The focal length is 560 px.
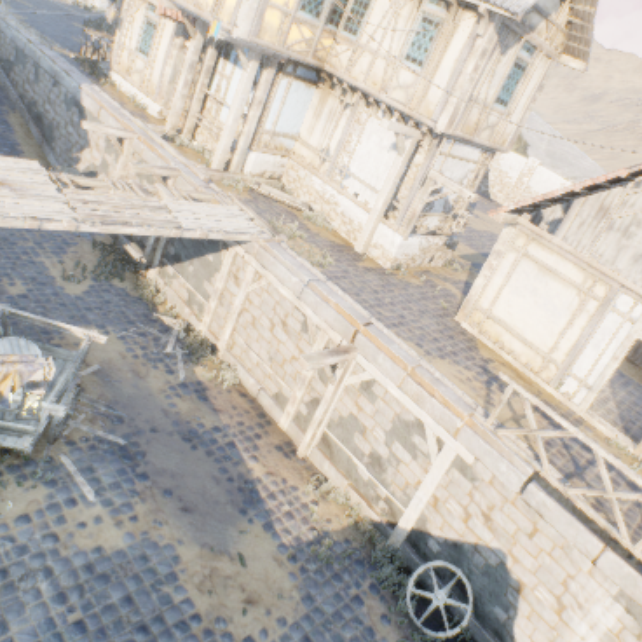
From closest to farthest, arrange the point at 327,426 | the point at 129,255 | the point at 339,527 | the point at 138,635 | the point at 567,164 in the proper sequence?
the point at 138,635 → the point at 339,527 → the point at 327,426 → the point at 129,255 → the point at 567,164

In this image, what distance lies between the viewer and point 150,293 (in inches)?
622

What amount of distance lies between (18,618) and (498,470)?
24.2 ft

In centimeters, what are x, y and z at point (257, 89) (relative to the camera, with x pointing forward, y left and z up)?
(1549, 176, 661)

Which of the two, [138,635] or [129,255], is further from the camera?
[129,255]

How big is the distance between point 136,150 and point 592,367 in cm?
1370

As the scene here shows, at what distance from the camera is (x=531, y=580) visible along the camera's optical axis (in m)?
9.73

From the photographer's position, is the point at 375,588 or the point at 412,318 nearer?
the point at 375,588

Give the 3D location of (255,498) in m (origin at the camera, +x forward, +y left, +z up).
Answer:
(11.55, 1.20, -3.38)

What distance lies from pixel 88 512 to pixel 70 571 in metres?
1.06

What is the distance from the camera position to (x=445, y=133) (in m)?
13.4

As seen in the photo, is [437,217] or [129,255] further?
[129,255]

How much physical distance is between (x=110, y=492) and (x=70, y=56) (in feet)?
60.9

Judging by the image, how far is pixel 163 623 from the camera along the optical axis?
9019 mm

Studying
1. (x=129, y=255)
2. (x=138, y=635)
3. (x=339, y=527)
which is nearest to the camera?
(x=138, y=635)

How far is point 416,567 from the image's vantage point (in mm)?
11261

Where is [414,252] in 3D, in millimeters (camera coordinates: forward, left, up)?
(15797, -2746, 2040)

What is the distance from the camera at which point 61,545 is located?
948 centimetres

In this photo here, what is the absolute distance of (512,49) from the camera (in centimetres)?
1312

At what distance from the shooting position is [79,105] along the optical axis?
1898 centimetres

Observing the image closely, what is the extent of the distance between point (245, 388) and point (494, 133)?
970 cm

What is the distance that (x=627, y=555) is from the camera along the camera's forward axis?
8.67 meters

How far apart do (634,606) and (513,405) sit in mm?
3946
